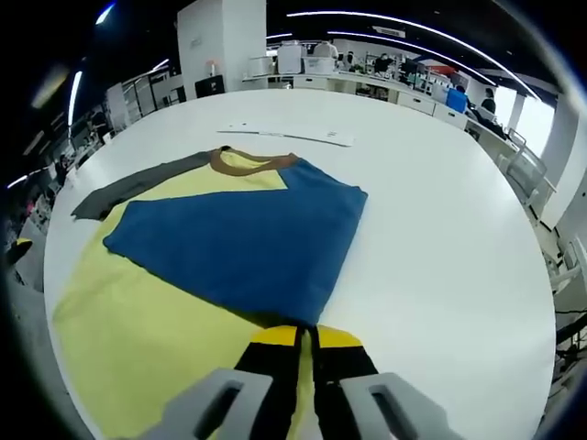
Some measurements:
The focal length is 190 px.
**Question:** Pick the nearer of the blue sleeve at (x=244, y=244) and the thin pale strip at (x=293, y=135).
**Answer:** Of the blue sleeve at (x=244, y=244) and the thin pale strip at (x=293, y=135), the camera is closer to the blue sleeve.

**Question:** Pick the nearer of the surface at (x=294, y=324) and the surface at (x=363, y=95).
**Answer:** Of the surface at (x=294, y=324) and the surface at (x=363, y=95), the camera is closer to the surface at (x=294, y=324).

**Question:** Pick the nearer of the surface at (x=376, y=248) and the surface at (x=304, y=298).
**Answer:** Of the surface at (x=376, y=248) and the surface at (x=304, y=298), the camera is closer to the surface at (x=304, y=298).

